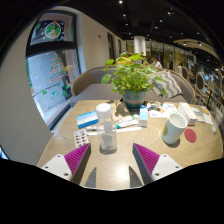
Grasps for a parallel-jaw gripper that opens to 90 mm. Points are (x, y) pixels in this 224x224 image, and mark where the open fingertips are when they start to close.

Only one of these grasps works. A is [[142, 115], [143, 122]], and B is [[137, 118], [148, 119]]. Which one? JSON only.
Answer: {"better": "B", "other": "too_narrow"}

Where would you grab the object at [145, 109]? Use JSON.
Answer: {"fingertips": [[137, 117], [148, 118]]}

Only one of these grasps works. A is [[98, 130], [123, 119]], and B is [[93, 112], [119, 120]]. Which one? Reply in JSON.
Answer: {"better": "B", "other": "misses"}

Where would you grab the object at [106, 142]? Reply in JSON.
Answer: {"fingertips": [[93, 124], [116, 110]]}

